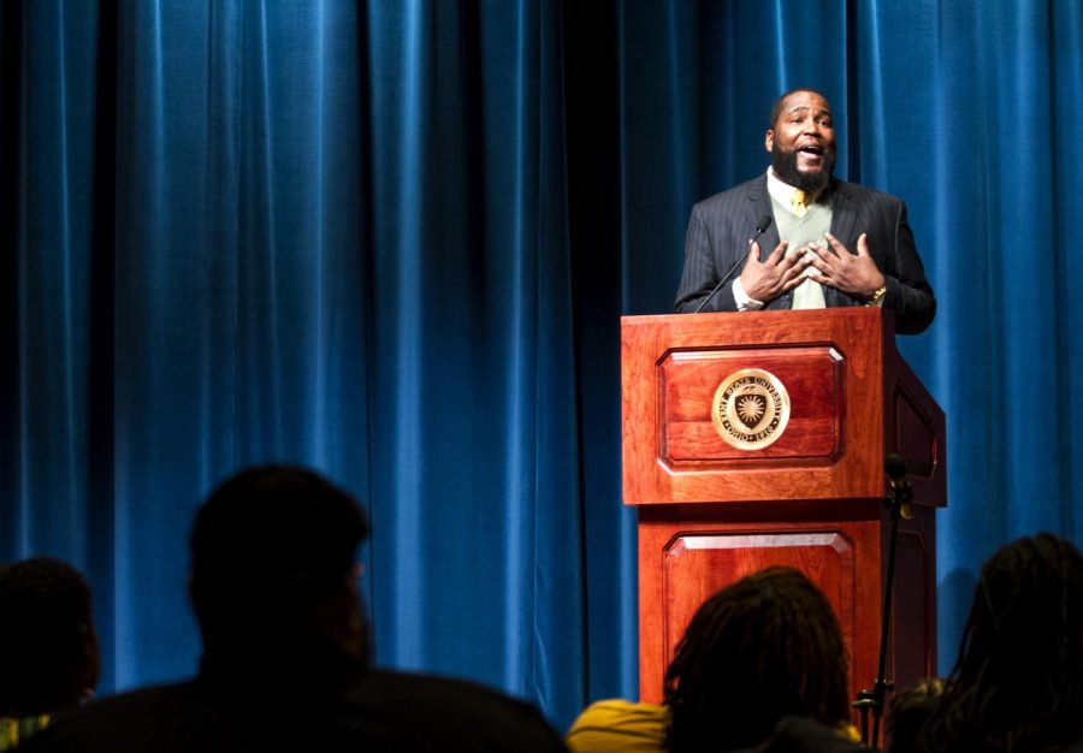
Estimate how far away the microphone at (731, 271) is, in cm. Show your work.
Opposite edges: (770, 218), (699, 313)
Real size parallel to the image plane ~ 29.8 cm
Size in pixels = sqrt((770 - 699)**2 + (313 - 218)**2) = 119 px
Focal length ~ 3020 px
Depth = focal length * real size / size in pixels = 3020 * 29.8 / 119 = 756.3 cm
